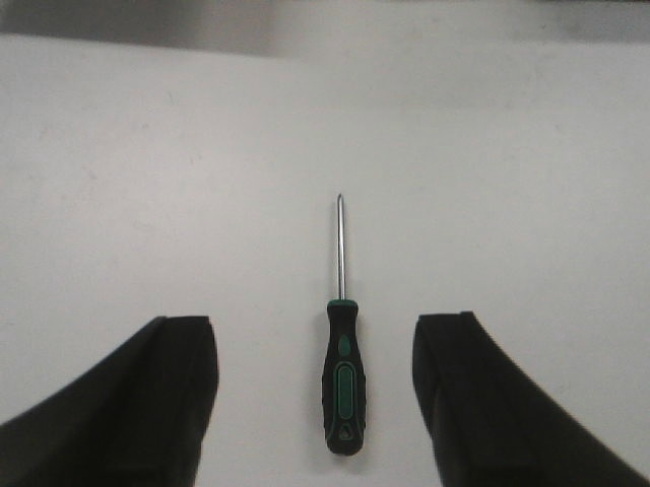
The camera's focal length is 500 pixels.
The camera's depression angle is 69°.
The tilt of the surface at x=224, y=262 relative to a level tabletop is 0°.
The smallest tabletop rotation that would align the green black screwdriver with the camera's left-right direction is 88°.
